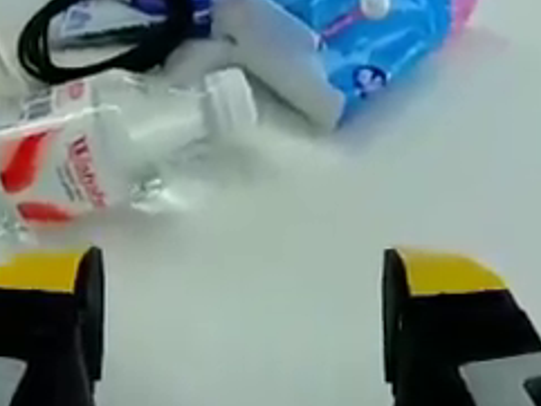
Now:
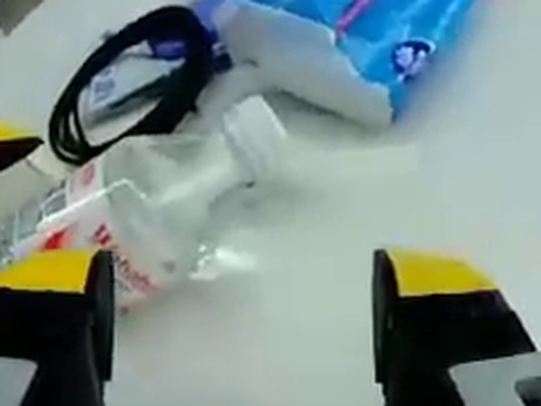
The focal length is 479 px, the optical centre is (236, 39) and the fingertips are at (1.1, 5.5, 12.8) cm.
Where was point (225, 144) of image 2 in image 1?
[199, 102]
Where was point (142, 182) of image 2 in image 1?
[125, 113]
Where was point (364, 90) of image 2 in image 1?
[327, 93]
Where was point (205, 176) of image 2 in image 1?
[174, 124]
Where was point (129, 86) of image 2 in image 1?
[103, 24]
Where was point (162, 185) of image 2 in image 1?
[139, 121]
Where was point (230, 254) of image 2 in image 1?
[173, 195]
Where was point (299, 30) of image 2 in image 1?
[290, 27]
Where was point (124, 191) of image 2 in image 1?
[111, 116]
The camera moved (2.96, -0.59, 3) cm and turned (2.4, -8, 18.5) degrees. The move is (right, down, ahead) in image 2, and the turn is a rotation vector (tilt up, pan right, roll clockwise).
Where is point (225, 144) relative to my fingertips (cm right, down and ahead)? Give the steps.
In image 1: (199, 102)
Lens distortion: small
Corrected for the turn = (199, 102) rotated by (-2.4, 8, -18.5) degrees = (290, 120)
Shift in x = 290 - 225 = 65 px
Pixels from centre = 290 - 236 = 54 px
Depth = (focal length × move right - pixels from centre × move ahead) / shift = (479 × 2.96 - 54 × 3) / 65 = (1417.84 - 162) / 65 = 1255.84 / 65 = 19.3 cm
Right of the camera = (x - centre x) × depth / focal length = (225 - 236) × 19.3 / 479 = -0.4 cm
Down from the camera = (y - centre y) × depth / focal length = (144 - 39) × 19.3 / 479 = 4.2 cm
Offset = (right, down, depth) - fingertips = (-0.4, 4.2, 19.3) - (1.1, 5.5, 12.8) = (-1.5, -1.3, 6.5) cm
Would the fingertips close on that exact spot? no
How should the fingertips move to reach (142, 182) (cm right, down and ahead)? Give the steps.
In image 1: (125, 113)
Lens distortion: small
Corrected for the turn = (125, 113) rotated by (-2.4, 8, -18.5) degrees = (224, 152)
Shift in x = 224 - 142 = 82 px
Pixels from centre = 224 - 236 = -12 px
Depth = (focal length × move right - pixels from centre × move ahead) / shift = (479 × 2.96 - (-12) × 3) / 82 = (1417.84 - (-36)) / 82 = 1453.84 / 82 = 17.7 cm
Right of the camera ≈ -3.7 cm
Down from the camera ≈ 5.6 cm
Offset = (right, down, depth) - fingertips = (-3.7, 5.6, 17.7) - (1.1, 5.5, 12.8) = (-4.8, 0.1, 4.9) cm
Would the fingertips close on that exact spot? no
